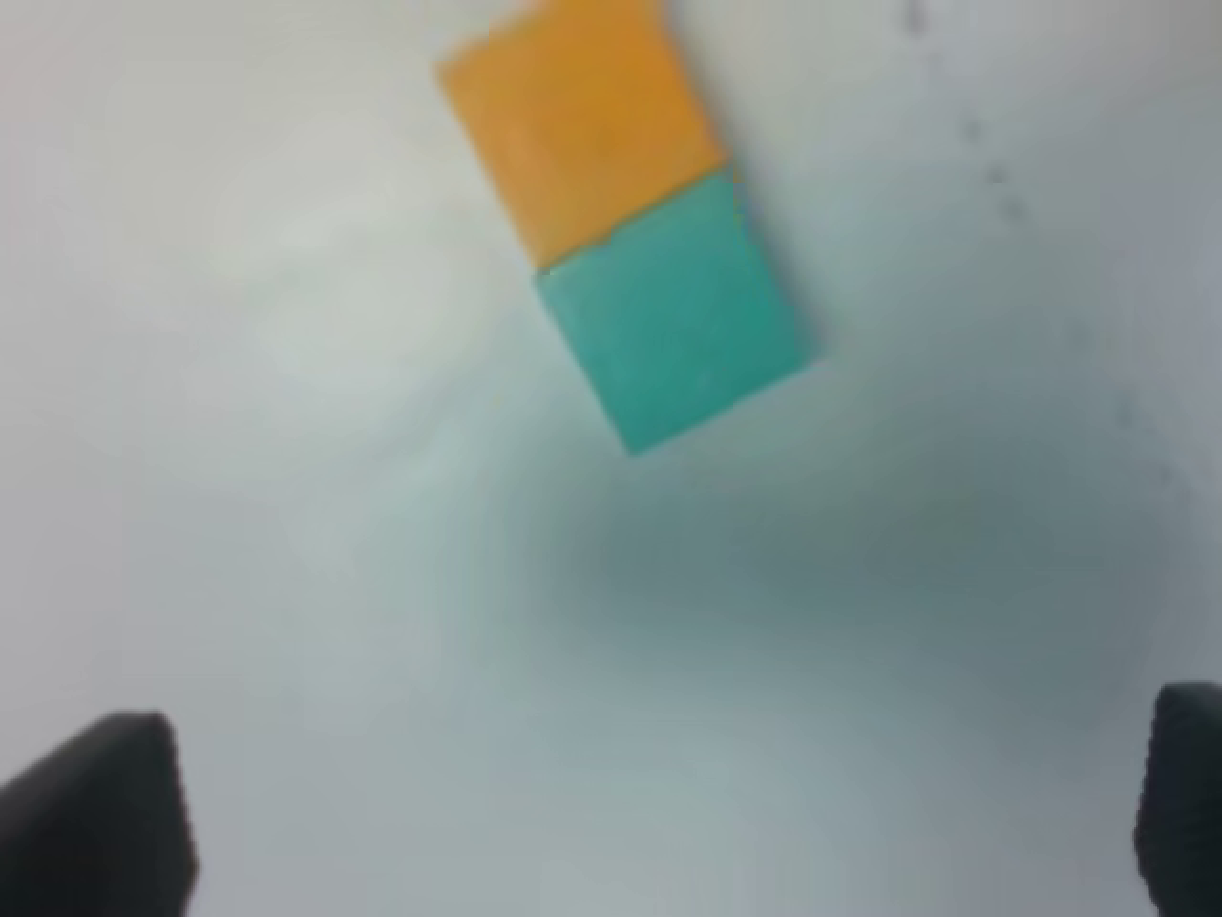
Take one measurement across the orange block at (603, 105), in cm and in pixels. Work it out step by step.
True span ≈ 4.6 cm
Edge pixels: (485, 168), (682, 65)
Apparent span = √((682 - 485)² + (168 - 65)²) = 222 px
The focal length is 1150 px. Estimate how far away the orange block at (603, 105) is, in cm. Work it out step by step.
Distance = focal length · true span / apparent span = 1150 · 4.6 / 222 = 23.8 cm
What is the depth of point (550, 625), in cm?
26.7
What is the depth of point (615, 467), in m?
0.260
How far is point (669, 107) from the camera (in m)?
0.244
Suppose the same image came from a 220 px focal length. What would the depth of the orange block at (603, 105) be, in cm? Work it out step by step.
Distance = focal length · true span / apparent span = 220 · 4.6 / 222 = 4.6 cm
